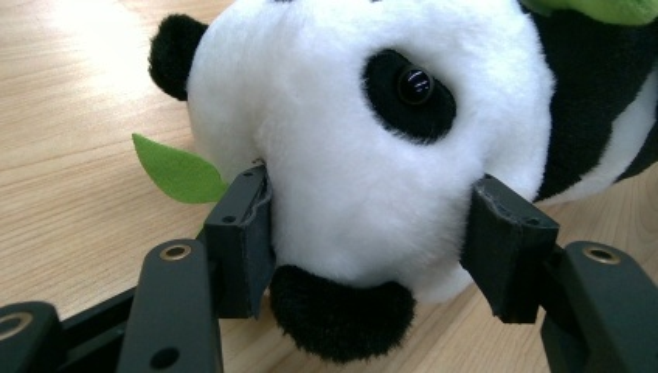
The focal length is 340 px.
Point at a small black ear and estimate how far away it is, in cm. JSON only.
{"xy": [174, 42], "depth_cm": 12.6}
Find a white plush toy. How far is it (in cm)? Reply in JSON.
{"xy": [390, 98], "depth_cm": 9.1}
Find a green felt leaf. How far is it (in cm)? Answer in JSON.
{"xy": [183, 174], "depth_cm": 13.6}
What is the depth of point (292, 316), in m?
0.088
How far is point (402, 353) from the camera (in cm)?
13.2
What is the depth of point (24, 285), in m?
0.113
